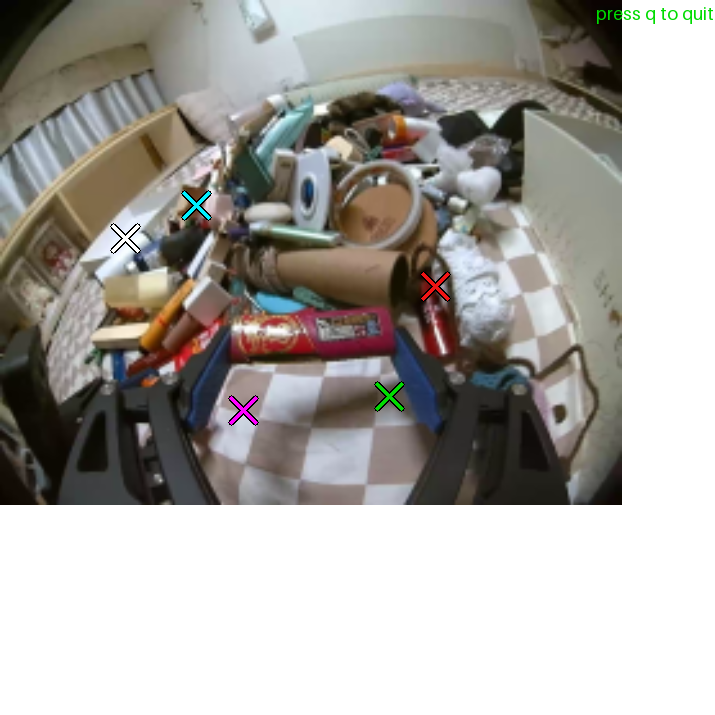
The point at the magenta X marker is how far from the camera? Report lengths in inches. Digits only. 6
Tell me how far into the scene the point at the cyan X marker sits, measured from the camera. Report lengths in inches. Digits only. 11
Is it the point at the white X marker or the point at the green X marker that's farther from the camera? point at the white X marker
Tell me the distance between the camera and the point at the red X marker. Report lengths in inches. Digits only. 6
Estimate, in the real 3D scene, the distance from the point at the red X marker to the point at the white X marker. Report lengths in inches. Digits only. 29
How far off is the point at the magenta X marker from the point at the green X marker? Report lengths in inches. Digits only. 4
